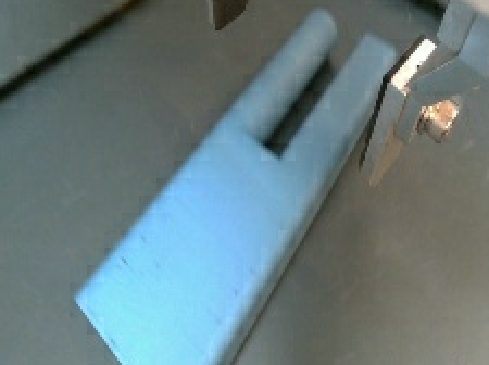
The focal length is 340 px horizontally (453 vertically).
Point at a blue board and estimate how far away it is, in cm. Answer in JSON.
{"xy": [181, 294], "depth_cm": 11.2}
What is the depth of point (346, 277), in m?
0.134
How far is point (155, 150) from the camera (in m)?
0.166
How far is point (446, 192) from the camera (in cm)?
15.2
